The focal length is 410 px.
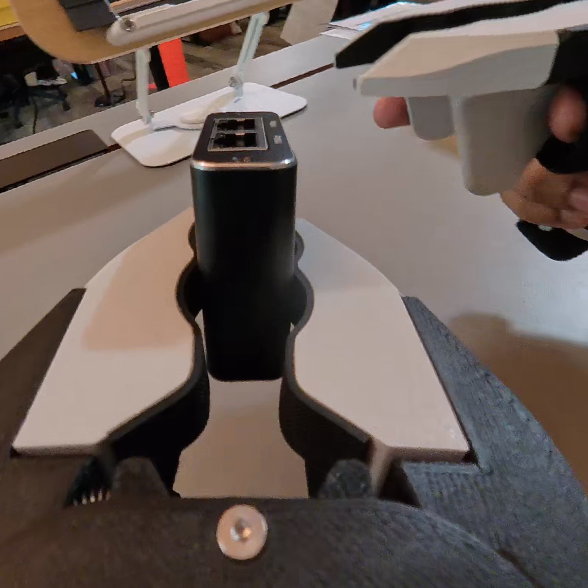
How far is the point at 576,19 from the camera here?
124 mm

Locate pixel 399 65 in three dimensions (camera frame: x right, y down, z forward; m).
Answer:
(0.033, -0.075, 0.131)

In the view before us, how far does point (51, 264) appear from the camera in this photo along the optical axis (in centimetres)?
31.9

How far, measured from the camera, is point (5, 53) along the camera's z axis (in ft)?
4.512

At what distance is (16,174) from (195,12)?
297 mm

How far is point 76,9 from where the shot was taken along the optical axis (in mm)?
302

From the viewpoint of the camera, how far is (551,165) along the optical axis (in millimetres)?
154

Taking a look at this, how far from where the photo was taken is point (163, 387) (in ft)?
0.236

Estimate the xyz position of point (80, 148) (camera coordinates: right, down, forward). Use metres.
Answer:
(-0.282, -0.191, 0.492)

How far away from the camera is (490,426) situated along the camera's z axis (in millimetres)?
73

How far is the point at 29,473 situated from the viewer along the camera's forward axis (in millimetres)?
59

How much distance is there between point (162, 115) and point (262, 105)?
142 millimetres

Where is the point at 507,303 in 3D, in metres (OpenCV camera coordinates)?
(0.117, 0.003, 0.251)

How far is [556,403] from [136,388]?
200 mm

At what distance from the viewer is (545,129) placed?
0.150 m
